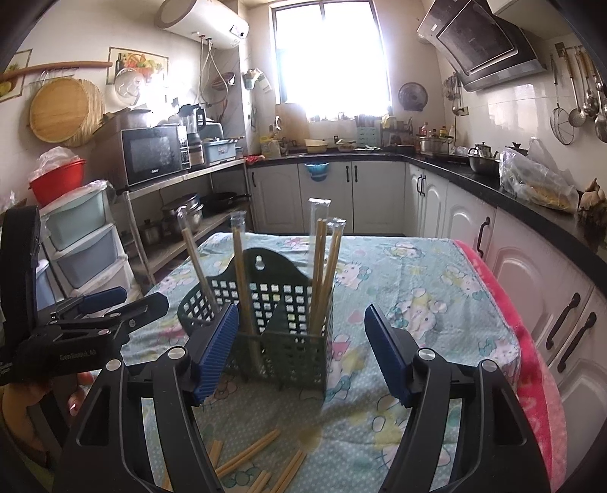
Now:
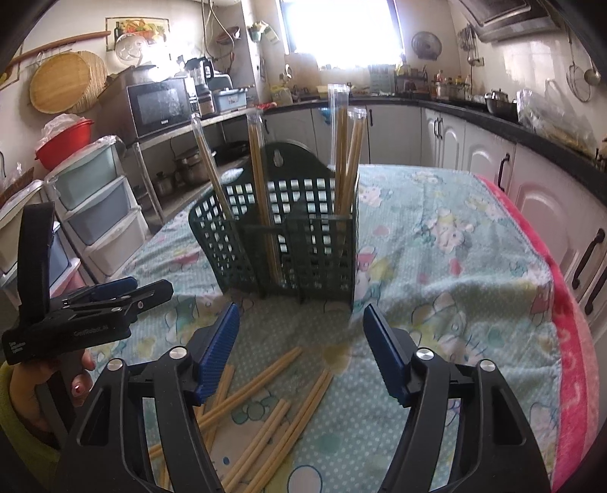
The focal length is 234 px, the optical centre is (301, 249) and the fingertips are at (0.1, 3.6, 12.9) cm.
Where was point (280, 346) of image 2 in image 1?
[261, 428]
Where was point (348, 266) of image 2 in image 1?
[321, 363]
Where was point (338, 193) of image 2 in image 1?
[314, 300]
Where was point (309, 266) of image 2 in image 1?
[285, 359]
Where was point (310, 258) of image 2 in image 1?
[286, 353]
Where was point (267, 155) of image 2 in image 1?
[250, 259]
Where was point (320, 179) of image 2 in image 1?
[299, 286]
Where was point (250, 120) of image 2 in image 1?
[233, 222]
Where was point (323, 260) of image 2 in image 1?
[298, 355]
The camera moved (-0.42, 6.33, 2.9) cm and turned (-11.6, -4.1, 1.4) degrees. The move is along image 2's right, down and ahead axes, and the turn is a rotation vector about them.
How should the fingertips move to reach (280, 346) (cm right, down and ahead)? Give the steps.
Match in image 1: (261, 428)
Lens distortion: too large to triangulate
Depth by eye ≈ 21.6 cm
Right of the camera ≈ -2.1 cm
Down from the camera ≈ 9.6 cm
Offset = (right, down, depth) - fingertips = (-2.1, 9.6, 21.6) - (0.1, 3.6, 12.9) = (-2.2, 6.0, 8.7) cm
Would the fingertips close on that exact spot? no
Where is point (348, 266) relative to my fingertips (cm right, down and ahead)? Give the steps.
Match in image 1: (321, 363)
Lens distortion: too large to triangulate
Depth by eye ≈ 21.7 cm
Right of the camera = (x - centre x) · depth / focal length = (348 - 301) · 21.7 / 234 = 4.4 cm
Down from the camera = (y - centre y) · depth / focal length = (266 - 249) · 21.7 / 234 = 1.6 cm
Offset = (right, down, depth) - fingertips = (4.4, 1.6, 21.7) - (0.1, 3.6, 12.9) = (4.3, -2.0, 8.8) cm
Would the fingertips close on that exact spot? no
